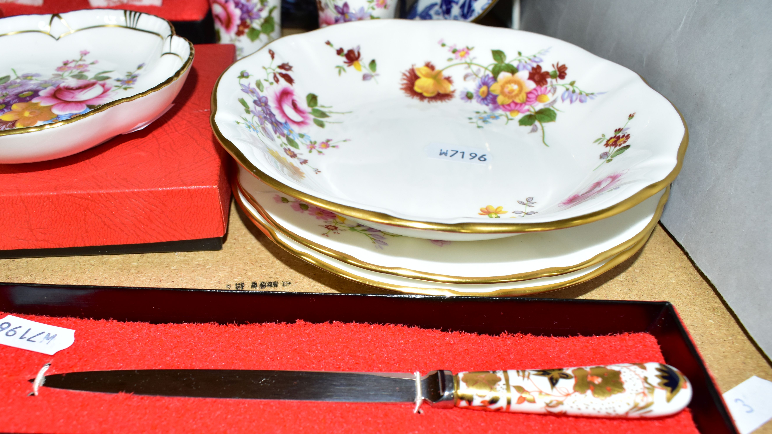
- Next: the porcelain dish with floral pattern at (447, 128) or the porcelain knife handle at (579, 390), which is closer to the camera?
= porcelain knife handle
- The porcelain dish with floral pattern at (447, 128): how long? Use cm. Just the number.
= 22.9
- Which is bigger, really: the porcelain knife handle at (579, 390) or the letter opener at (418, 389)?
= letter opener
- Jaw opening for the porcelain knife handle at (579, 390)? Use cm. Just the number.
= 1.6
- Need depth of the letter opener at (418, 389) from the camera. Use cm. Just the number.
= 20.8
